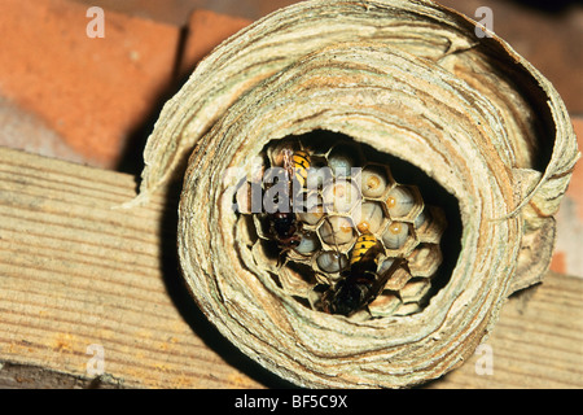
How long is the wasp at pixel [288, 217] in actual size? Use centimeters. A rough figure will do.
2
